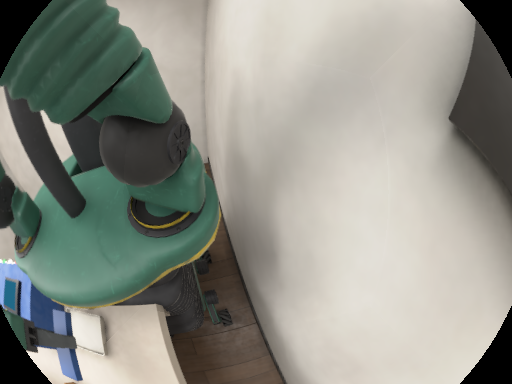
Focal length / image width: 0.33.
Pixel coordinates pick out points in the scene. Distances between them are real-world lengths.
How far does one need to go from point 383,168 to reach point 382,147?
0.053 ft

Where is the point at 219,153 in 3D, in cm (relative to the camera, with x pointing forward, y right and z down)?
(92.1, -20.6, -21.7)

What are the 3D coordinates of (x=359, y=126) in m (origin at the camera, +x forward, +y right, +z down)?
(0.115, 0.086, -0.054)

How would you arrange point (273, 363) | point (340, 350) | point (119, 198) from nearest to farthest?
1. point (340, 350)
2. point (119, 198)
3. point (273, 363)

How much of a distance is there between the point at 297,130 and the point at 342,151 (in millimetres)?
79

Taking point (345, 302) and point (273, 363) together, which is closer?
point (345, 302)

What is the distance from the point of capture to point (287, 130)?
0.735 feet

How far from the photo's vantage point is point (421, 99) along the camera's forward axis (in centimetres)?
5.7

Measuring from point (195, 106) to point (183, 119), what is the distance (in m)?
1.500

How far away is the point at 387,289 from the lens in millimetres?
101

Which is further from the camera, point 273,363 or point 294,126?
point 273,363

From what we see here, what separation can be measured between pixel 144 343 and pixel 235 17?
2.945 feet

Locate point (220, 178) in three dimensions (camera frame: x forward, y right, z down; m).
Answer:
(1.073, -0.230, -0.087)

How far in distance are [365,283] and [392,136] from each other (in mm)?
138

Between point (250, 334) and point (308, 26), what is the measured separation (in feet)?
4.382

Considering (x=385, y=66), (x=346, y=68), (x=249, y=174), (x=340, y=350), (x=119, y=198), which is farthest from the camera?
(x=249, y=174)

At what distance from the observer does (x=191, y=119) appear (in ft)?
4.768

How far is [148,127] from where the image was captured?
11.7cm

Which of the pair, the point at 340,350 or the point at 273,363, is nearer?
the point at 340,350

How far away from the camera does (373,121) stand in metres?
0.100

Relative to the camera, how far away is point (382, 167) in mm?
103

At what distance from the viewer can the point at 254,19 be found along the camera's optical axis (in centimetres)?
21.3

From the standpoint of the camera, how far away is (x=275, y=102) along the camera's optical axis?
0.773 ft
